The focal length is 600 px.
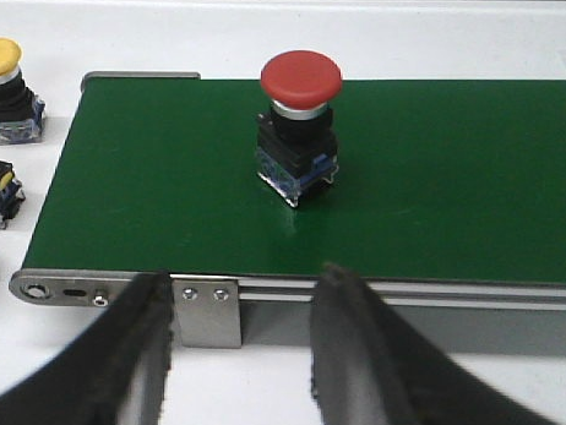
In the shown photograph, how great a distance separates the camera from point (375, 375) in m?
0.089

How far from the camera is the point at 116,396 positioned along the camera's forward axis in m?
0.080

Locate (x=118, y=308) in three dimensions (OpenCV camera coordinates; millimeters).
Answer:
(-28, 16, 101)

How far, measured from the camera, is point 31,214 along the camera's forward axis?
0.403 metres

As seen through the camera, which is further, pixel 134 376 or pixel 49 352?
pixel 49 352

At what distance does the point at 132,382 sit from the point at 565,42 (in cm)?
54.5

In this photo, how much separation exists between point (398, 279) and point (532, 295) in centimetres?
6.3

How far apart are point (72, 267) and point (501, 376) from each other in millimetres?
236

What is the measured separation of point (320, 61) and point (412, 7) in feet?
1.040

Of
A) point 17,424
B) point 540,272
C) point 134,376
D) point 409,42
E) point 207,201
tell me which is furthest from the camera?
point 409,42

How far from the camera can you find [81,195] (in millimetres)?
328

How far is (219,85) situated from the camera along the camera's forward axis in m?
0.387

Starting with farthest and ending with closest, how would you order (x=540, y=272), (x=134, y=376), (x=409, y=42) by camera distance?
(x=409, y=42) → (x=540, y=272) → (x=134, y=376)

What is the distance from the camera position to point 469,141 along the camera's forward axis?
359mm

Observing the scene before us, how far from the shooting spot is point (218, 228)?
316 mm

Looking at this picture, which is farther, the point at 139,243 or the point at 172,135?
the point at 172,135

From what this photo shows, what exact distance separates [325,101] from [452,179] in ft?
0.340

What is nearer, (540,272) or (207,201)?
(540,272)

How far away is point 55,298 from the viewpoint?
1.000ft

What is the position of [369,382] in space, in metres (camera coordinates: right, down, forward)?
(0.013, 0.025, 0.092)

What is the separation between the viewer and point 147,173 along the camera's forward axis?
339 millimetres

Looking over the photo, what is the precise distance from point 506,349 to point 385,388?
0.295 meters

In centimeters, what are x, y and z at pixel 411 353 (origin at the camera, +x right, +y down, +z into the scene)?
(1.8, 2.0, 9.0)
